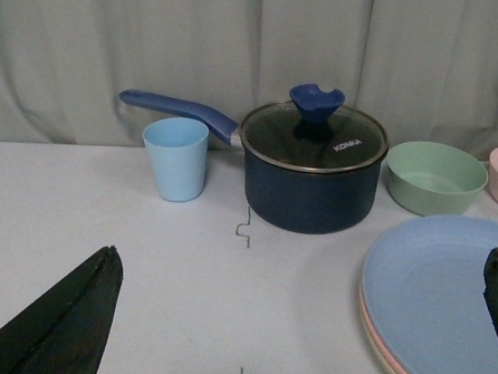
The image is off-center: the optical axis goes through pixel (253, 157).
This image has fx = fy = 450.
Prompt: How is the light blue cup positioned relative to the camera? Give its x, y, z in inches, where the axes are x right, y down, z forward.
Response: [-3.6, 1.1, 20.7]

